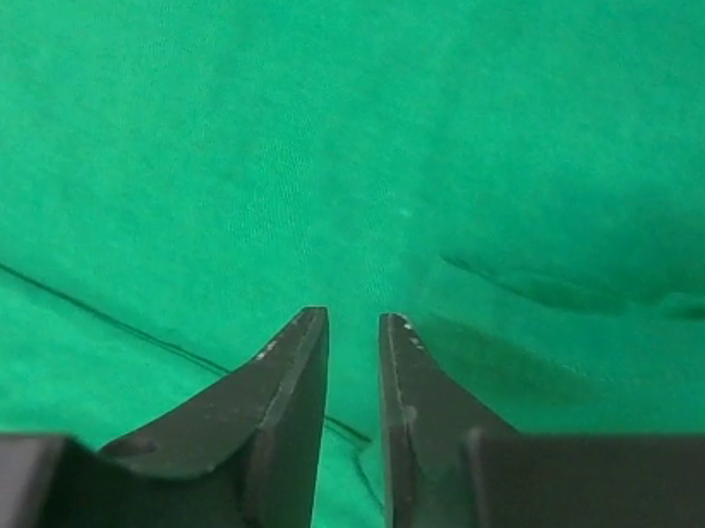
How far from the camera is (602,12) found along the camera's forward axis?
0.154 meters

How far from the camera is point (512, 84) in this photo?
0.548 feet

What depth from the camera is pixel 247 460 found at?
7.5 centimetres

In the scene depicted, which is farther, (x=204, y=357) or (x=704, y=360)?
(x=204, y=357)

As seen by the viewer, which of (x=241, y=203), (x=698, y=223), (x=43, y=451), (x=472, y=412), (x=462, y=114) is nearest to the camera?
(x=43, y=451)

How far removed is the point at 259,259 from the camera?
0.687ft

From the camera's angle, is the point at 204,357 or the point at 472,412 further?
the point at 204,357

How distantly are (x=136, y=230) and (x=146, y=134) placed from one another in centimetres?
3.3

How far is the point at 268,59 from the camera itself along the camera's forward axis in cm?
19.5

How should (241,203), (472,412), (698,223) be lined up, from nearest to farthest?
(472,412), (698,223), (241,203)

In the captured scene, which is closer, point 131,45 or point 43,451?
point 43,451

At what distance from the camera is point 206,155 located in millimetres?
211

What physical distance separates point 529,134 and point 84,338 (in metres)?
0.177

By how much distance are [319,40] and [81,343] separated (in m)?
0.147

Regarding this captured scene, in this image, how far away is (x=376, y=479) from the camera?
20.7 centimetres

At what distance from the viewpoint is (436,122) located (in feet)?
0.580

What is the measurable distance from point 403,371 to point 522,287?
76 mm

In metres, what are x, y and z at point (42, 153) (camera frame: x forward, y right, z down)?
(0.249, -0.114, -0.041)

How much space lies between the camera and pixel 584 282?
0.167m

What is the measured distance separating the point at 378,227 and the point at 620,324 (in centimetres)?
6.8

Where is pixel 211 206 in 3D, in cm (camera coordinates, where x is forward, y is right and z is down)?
(21.4, -4.4, -1.8)

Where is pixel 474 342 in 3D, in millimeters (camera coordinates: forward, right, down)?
(186, 34, 22)

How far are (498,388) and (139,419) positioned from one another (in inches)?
5.47
